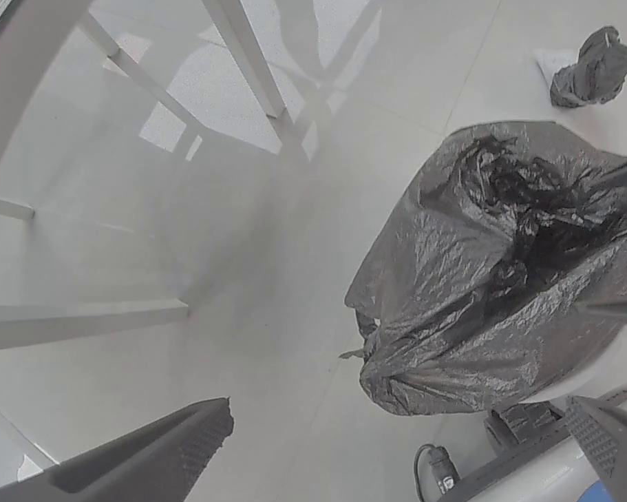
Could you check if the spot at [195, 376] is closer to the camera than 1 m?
yes

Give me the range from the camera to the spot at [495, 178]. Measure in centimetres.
approximately 26.4 cm

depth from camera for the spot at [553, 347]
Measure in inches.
approximately 8.1 in

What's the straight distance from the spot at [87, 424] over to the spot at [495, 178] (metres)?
approximately 0.690 m

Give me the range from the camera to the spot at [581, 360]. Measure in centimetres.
approximately 21.2 cm

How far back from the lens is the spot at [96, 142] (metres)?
approximately 0.568 m

